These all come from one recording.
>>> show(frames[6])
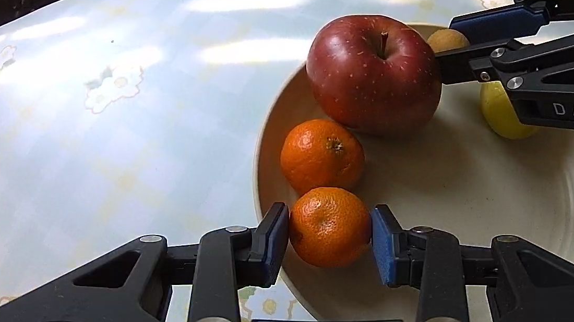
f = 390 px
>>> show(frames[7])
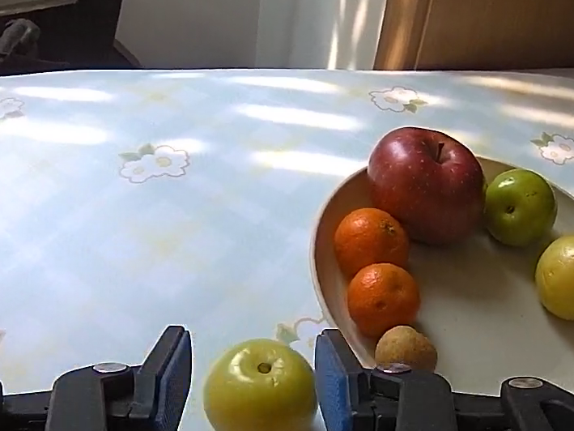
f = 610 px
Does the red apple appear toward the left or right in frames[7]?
right
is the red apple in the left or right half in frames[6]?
right
